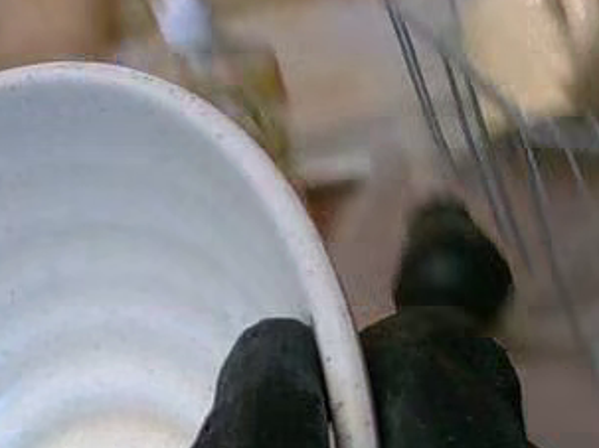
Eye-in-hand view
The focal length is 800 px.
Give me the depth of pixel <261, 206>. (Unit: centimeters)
Somewhere near 9.1 cm.

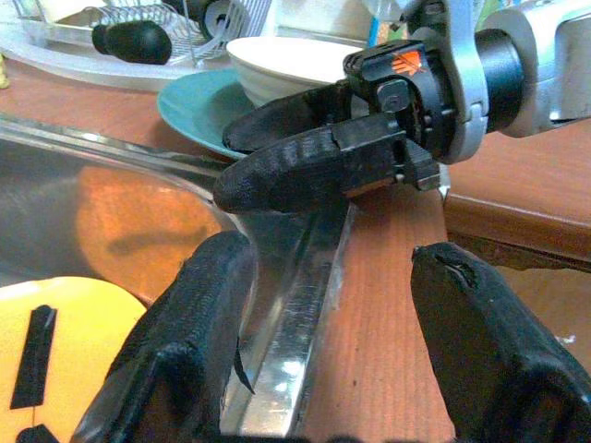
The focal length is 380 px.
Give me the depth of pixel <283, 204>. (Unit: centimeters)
Somewhere near 15.1 cm.

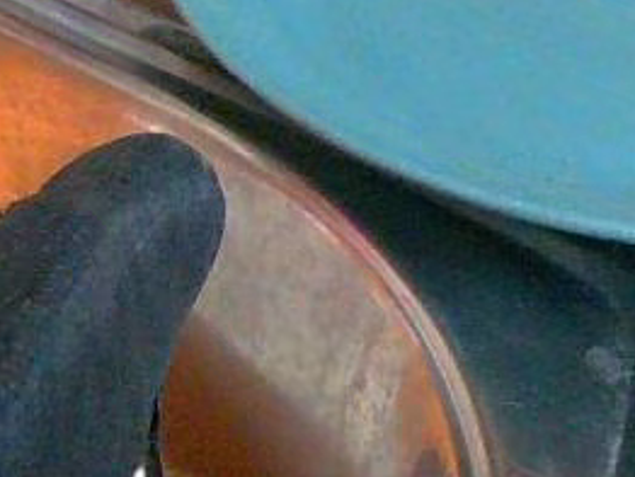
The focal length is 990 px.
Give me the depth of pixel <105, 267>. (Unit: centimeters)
Somewhere near 7.9 cm.

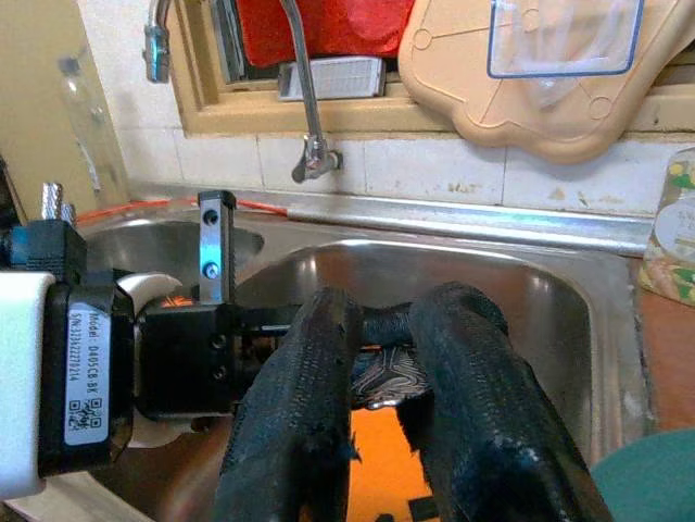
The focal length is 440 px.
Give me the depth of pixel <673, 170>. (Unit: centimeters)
Somewhere near 34.9 cm.

